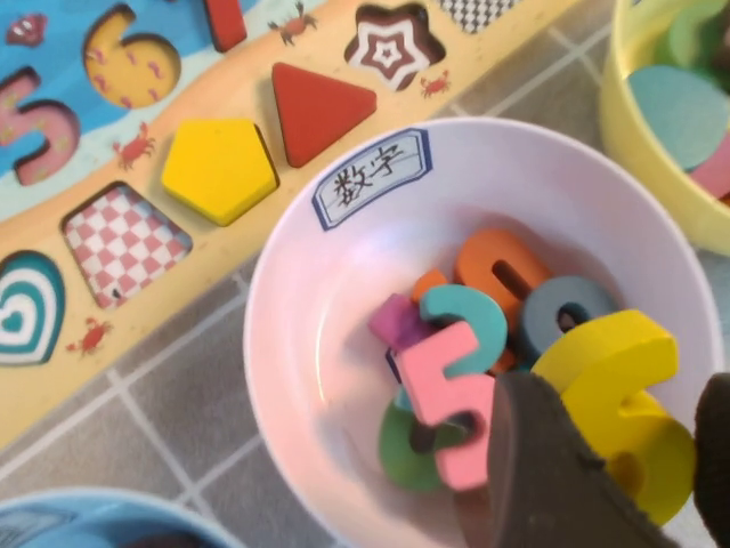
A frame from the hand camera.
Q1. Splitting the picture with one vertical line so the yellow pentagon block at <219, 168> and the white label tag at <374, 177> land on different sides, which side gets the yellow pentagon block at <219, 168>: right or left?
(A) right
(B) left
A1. B

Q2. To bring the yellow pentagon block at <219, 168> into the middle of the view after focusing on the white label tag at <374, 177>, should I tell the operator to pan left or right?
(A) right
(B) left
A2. B

